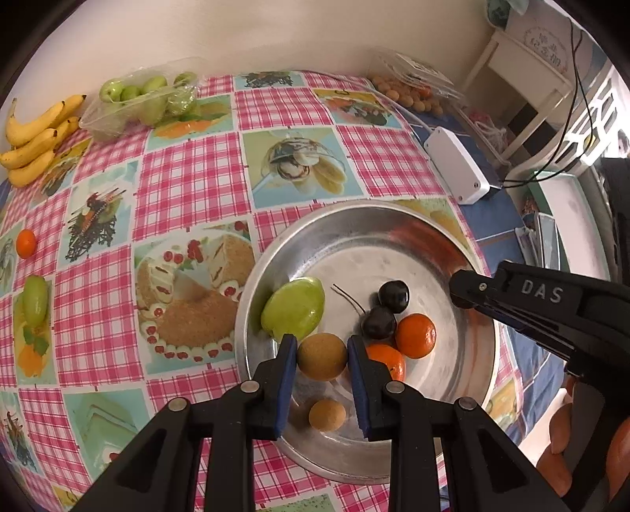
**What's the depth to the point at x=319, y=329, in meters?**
0.189 m from the camera.

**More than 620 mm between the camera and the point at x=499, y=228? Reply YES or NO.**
NO

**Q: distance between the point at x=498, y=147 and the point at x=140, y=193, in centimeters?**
~67.4 cm

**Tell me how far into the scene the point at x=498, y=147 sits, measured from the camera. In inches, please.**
I'd estimate 15.3 in.

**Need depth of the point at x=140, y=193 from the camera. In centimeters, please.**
Estimated at 19.3 cm.

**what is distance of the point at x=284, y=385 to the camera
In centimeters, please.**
Roughly 8.6 cm.

